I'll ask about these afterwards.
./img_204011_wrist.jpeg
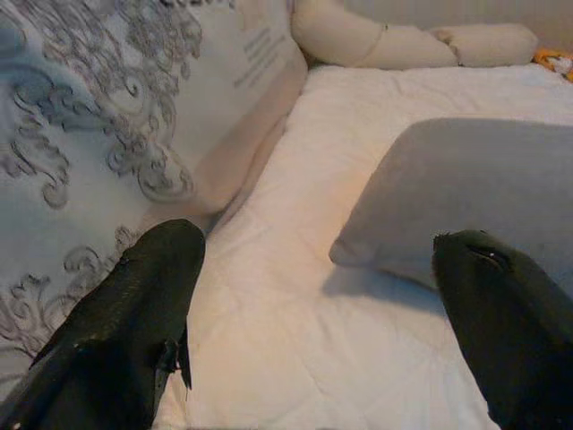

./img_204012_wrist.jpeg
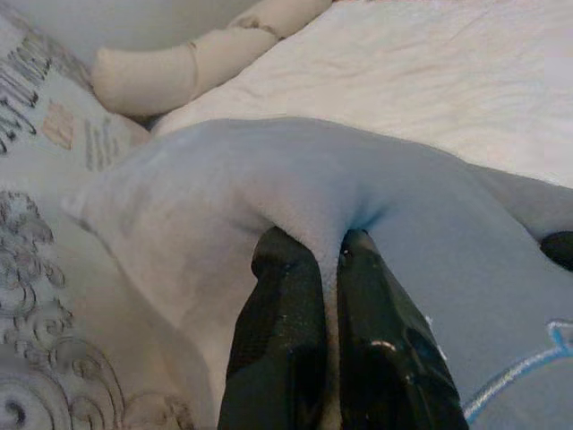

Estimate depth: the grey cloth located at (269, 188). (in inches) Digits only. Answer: 3.7
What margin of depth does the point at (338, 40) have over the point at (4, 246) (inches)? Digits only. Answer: 25.0
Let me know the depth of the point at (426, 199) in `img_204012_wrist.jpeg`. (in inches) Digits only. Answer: 5.1
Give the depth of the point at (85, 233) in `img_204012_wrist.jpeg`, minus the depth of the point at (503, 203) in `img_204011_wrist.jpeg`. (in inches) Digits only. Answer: 1.8
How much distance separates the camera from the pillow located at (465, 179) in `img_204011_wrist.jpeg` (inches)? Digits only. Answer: 12.7
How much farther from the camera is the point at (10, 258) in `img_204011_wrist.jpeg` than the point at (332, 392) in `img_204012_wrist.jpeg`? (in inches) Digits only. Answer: 5.5
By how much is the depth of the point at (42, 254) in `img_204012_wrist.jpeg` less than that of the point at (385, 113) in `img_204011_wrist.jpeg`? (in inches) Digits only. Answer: 20.7
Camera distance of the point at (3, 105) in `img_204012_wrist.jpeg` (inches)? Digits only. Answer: 16.5
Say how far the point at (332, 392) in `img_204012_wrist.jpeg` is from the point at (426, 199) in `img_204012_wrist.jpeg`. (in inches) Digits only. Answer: 3.3
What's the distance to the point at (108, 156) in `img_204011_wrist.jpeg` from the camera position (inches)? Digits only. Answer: 11.2
